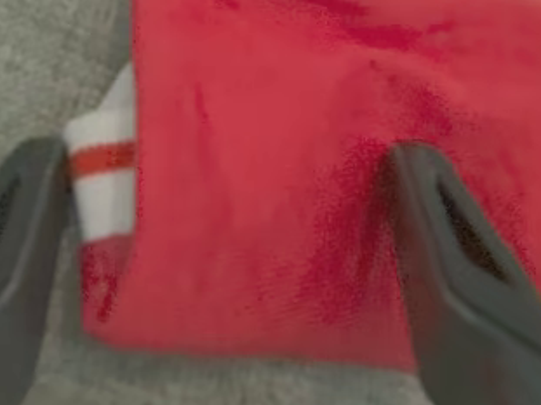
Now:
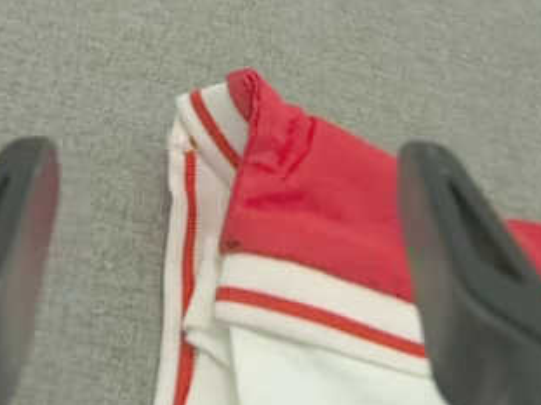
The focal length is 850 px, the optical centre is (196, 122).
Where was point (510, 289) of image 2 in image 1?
on the gripper
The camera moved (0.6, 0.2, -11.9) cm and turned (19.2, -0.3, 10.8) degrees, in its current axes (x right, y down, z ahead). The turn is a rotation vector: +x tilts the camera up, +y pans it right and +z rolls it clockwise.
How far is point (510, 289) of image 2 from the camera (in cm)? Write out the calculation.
In image 1: it moves with the camera, so can't triangulate
Depth by eye ≈ 8.0 cm
